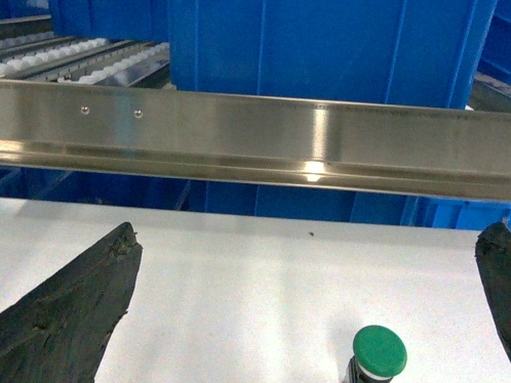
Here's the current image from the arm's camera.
- fingertip-to-green button near 380,353 displacement: 65 mm right; 196 mm down; 97 mm forward
